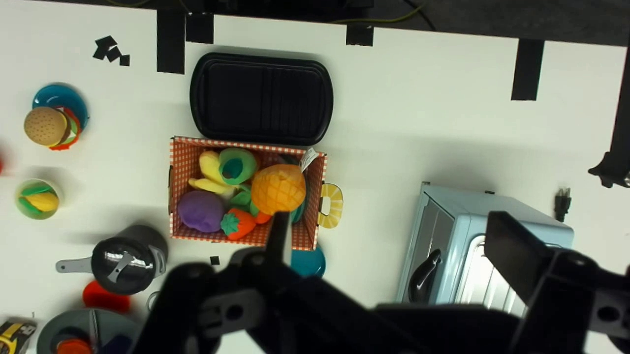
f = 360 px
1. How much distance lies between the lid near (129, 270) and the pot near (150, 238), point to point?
~66mm
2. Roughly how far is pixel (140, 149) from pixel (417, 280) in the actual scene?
Just about 557mm.
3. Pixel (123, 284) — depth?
That's 648mm.
